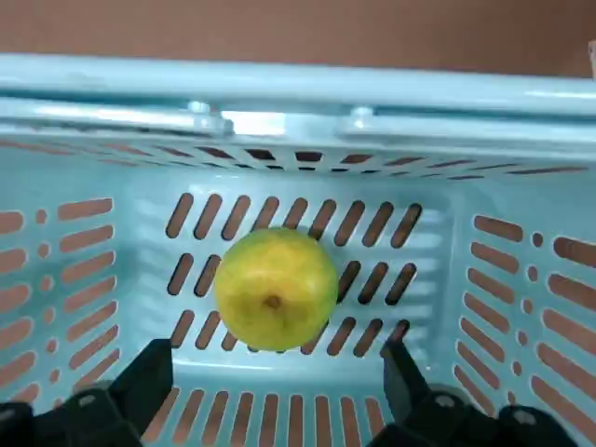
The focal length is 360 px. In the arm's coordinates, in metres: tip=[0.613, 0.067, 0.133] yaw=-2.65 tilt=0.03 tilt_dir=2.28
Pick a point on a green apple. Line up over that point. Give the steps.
Green apple: at (277, 288)
Spot straight below the gripper: (287, 297)
Gap right in the picture ≈ -0.006 m
Gap up in the picture ≈ 0.006 m
Picture right, in the arm's axes = (cos(yaw), sin(yaw)) = (cos(-2.65), sin(-2.65)) = (-0.882, -0.472)
Picture up, in the arm's axes = (-sin(yaw), cos(yaw)) = (0.472, -0.882)
Move = gap right × picture right + gap up × picture up = -0.006 × (-0.882, -0.472) + 0.006 × (0.472, -0.882) = (0.008, -0.002) m
Goal = tip + move = (0.613, 0.067) + (0.008, -0.002) = (0.621, 0.065) m
Distance to move = √(0.008² + (-0.002)²) = 0.008 m
Lined up already (within 0.02 m)? 0.008 < 0.02, so yes
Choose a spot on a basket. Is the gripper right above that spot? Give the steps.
Basket: at (372, 78)
Spot straight below the gripper: (287, 297)
Gap right in the picture ≈ 0.028 m
Gap up in the picture ≈ 0.097 m
Picture right, in the arm's axes = (cos(yaw), sin(yaw)) = (cos(-2.65), sin(-2.65)) = (-0.882, -0.472)
Picture up, in the arm's axes = (-sin(yaw), cos(yaw)) = (0.472, -0.882)
Move = gap right × picture right + gap up × picture up = 0.028 × (-0.882, -0.472) + 0.097 × (0.472, -0.882) = (0.021, -0.099) m
Goal = tip + move = (0.613, 0.067) + (0.021, -0.099) = (0.634, -0.032) m
Distance to move = √(0.021² + (-0.099)²) = 0.101 m
Lined up (within 0.02 m)? 0.101 ≥ 0.02, so no
